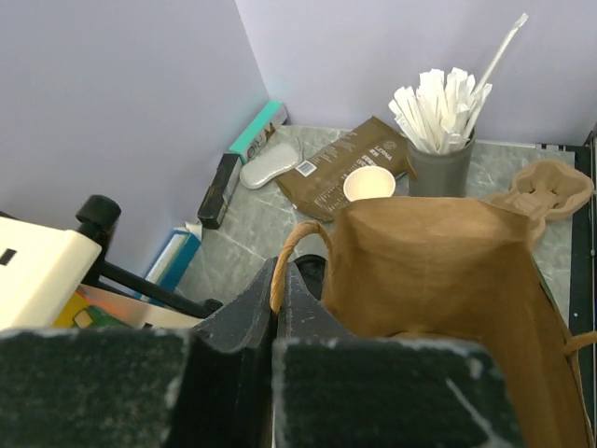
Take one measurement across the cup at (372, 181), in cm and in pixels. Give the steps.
Real size ~ 8.8 cm
Opposite edges: (343, 185), (394, 179)
Size in pixels = sqrt((394 - 343)**2 + (185 - 179)**2) = 51 px
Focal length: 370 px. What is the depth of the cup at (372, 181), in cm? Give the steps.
Distance from the camera = focal length * real size / size in pixels = 370 * 8.8 / 51 = 63.8 cm
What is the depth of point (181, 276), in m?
0.757
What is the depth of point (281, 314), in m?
0.093
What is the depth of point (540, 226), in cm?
56.6
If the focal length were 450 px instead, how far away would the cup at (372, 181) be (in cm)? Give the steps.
Distance from the camera = focal length * real size / size in pixels = 450 * 8.8 / 51 = 77.6 cm
